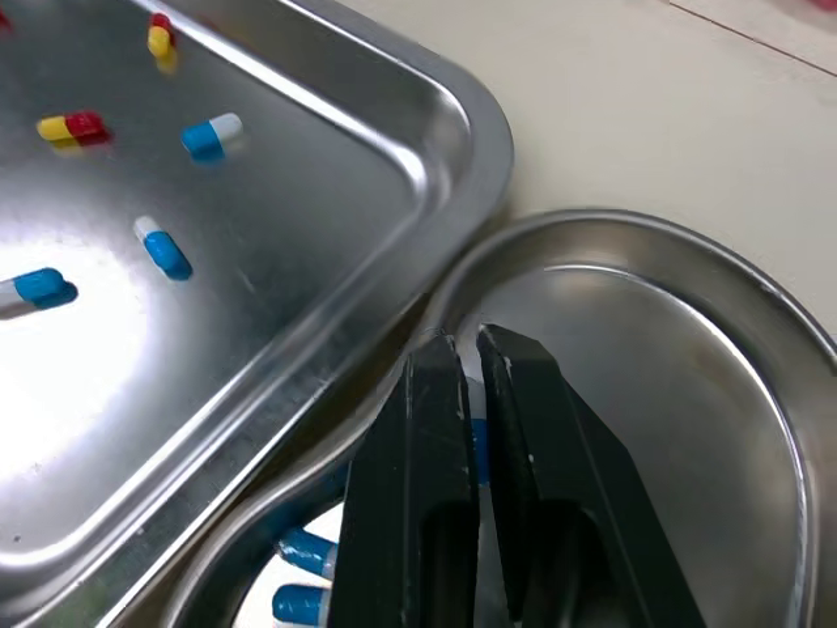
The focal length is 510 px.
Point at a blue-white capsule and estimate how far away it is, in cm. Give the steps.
Position in the image: (204, 138)
Opposite edges: (186, 148), (242, 126)
Span in pixels = sqrt((242 - 186)^2 + (148 - 126)^2) = 60 px
Physical span: about 2.1 cm
Depth = focal length * physical span / span in pixels = 510 * 2.1 / 60 = 17.9 cm
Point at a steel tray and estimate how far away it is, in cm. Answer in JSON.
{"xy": [149, 391], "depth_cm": 13.6}
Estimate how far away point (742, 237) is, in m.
0.164
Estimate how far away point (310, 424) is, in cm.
11.4
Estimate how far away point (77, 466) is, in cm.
12.6
